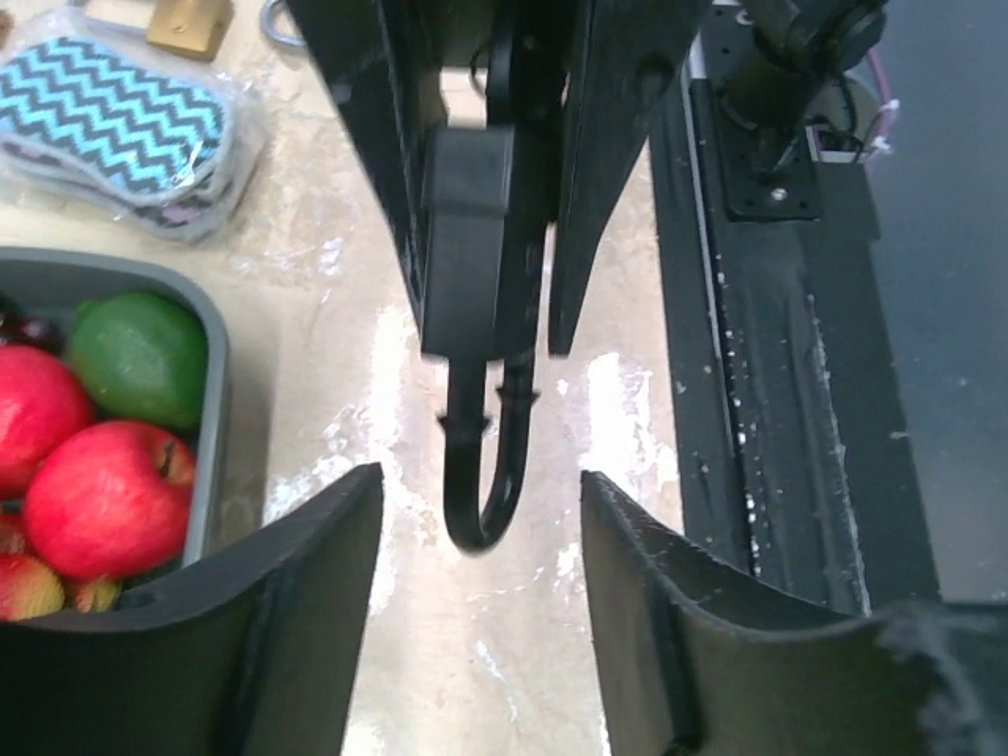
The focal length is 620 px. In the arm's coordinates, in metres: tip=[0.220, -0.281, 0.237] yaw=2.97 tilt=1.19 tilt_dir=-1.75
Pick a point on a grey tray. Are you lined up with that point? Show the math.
Grey tray: pixel (48, 282)
Spot straight below the gripper: (480, 484)
Offset right in the picture ≈ -0.251 m
Offset up in the picture ≈ 0.142 m
Picture right, in the arm's axes = (cos(yaw), sin(yaw)) = (cos(2.97), sin(2.97)) = (-0.985, 0.171)
Picture up, in the arm's axes = (-sin(yaw), cos(yaw)) = (-0.171, -0.985)
Move = offset right × picture right + offset up × picture up = -0.251 × (-0.985, 0.171) + 0.142 × (-0.171, -0.985) = (0.223, -0.183) m
Target = tip + move = (0.220, -0.281) + (0.223, -0.183) = (0.443, -0.464) m
Distance to move = √(0.223² + (-0.183)²) = 0.288 m
Lined up (within 0.02 m)? 0.288 ≥ 0.02, so no
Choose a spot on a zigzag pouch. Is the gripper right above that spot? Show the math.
Zigzag pouch: pixel (92, 118)
Spot straight below the gripper: (480, 484)
Offset right in the picture ≈ -0.242 m
Offset up in the picture ≈ 0.246 m
Picture right, in the arm's axes = (cos(yaw), sin(yaw)) = (cos(2.97), sin(2.97)) = (-0.985, 0.171)
Picture up, in the arm's axes = (-sin(yaw), cos(yaw)) = (-0.171, -0.985)
Move = offset right × picture right + offset up × picture up = -0.242 × (-0.985, 0.171) + 0.246 × (-0.171, -0.985) = (0.196, -0.284) m
Target = tip + move = (0.220, -0.281) + (0.196, -0.284) = (0.416, -0.565) m
Distance to move = √(0.196² + (-0.284)²) = 0.345 m
Lined up (within 0.02 m)? 0.345 ≥ 0.02, so no
